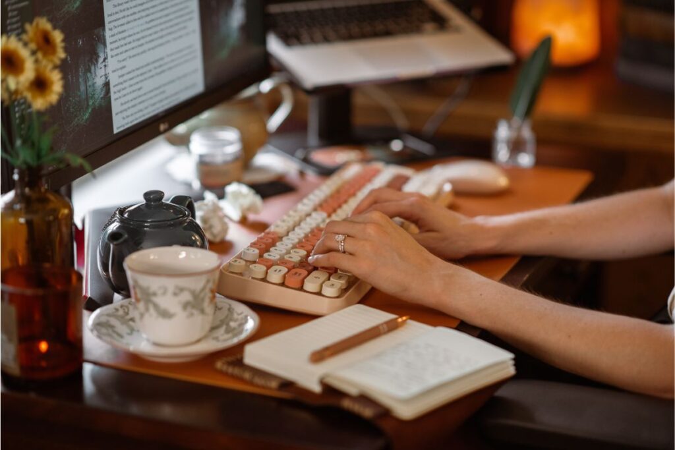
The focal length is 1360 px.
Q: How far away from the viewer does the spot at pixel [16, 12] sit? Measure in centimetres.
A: 122.1cm.
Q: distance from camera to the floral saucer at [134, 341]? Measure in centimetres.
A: Roughly 119.7cm from the viewpoint.
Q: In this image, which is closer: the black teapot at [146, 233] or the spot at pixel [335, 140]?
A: The closer one is the black teapot at [146, 233].
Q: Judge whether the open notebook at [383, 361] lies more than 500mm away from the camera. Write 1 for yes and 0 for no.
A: 1
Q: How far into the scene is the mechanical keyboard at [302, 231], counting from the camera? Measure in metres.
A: The depth is 1.431m.
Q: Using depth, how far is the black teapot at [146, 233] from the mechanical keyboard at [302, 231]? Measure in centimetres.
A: It's about 21.6cm.
